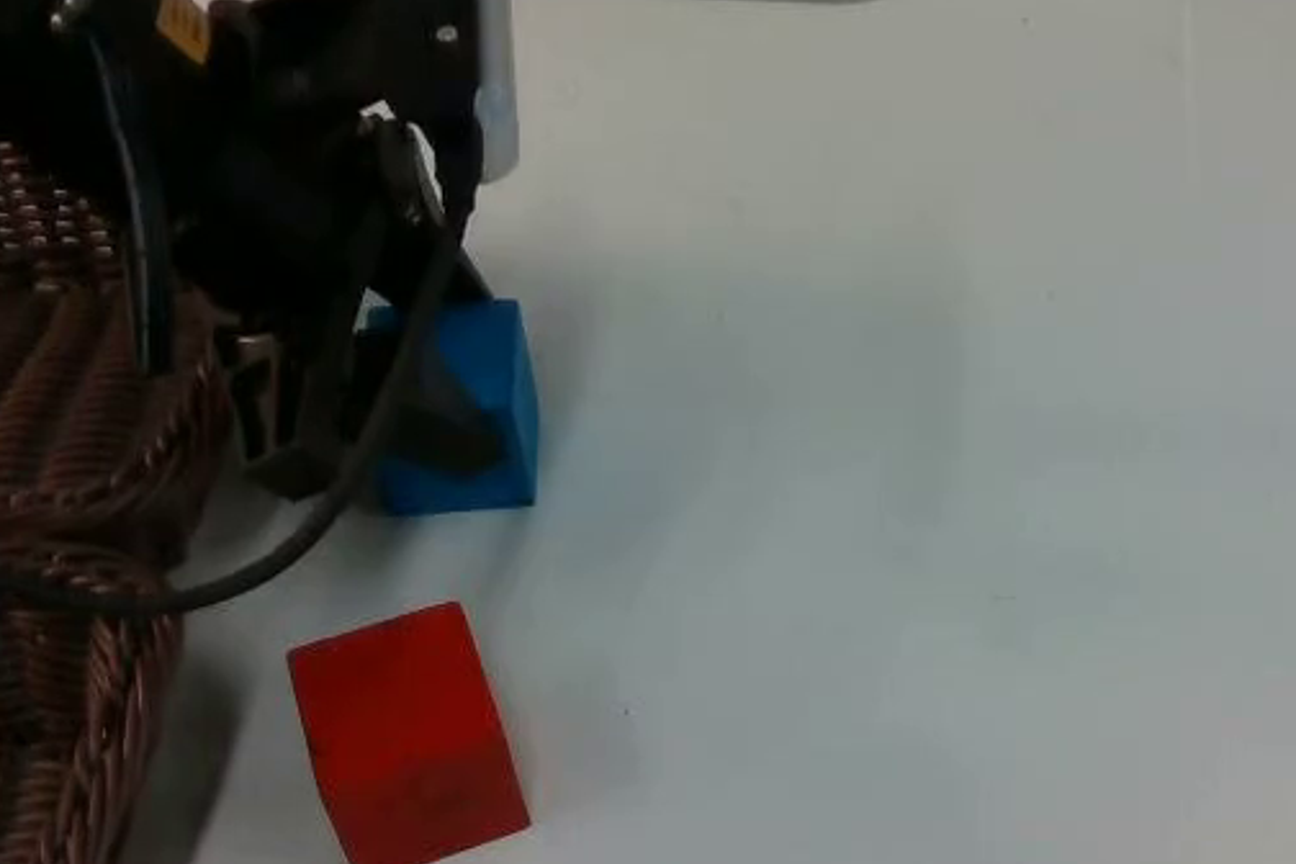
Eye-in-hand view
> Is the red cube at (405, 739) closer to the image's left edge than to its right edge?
yes
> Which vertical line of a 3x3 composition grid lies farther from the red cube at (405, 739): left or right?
right
